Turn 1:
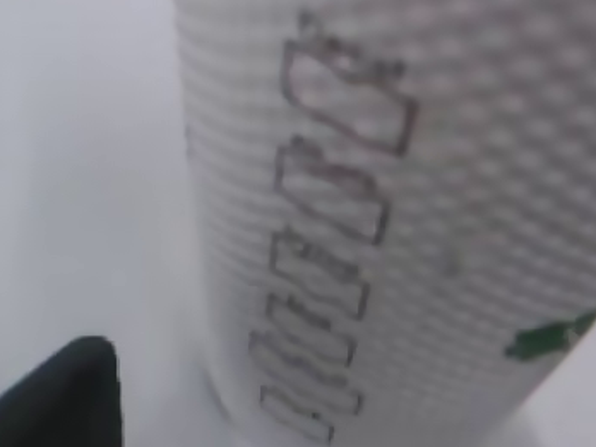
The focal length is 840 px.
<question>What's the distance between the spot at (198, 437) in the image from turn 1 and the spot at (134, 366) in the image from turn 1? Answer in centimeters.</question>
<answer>1.7 cm.</answer>
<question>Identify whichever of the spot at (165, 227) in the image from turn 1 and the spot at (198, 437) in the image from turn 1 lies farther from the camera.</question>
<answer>The spot at (165, 227) in the image from turn 1.</answer>
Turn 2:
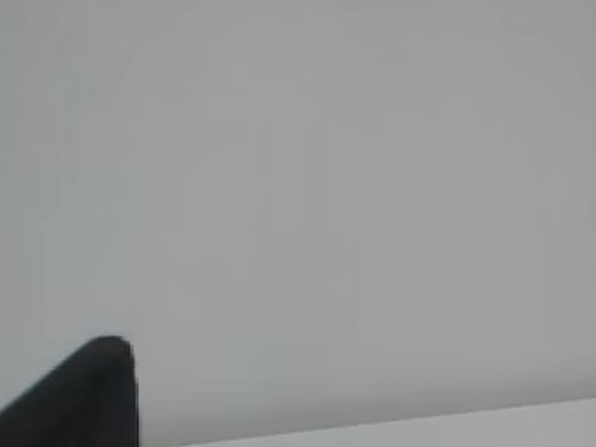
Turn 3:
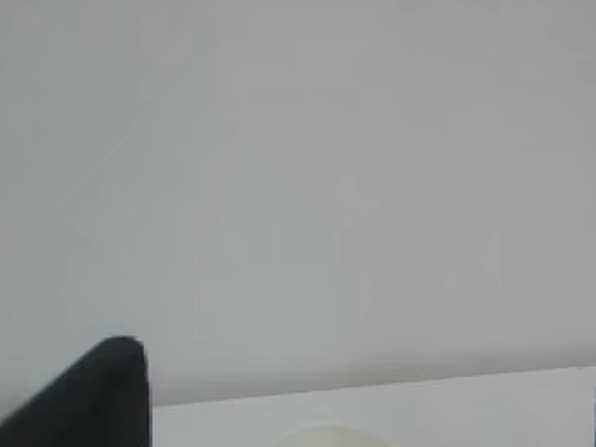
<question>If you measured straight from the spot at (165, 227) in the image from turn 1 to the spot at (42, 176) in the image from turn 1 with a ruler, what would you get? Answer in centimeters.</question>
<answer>2.6 cm.</answer>
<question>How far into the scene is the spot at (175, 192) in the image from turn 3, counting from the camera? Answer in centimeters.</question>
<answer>53.5 cm.</answer>
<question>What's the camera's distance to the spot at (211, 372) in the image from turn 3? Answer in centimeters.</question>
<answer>61.1 cm.</answer>
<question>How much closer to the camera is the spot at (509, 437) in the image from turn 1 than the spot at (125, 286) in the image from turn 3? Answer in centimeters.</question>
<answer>42.3 cm.</answer>
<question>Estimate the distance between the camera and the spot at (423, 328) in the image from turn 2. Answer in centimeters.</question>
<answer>47.0 cm.</answer>
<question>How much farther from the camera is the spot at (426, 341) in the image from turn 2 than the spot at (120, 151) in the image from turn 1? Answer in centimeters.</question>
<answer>30.1 cm.</answer>
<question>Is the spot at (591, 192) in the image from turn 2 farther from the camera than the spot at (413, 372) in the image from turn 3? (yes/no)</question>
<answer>No.</answer>
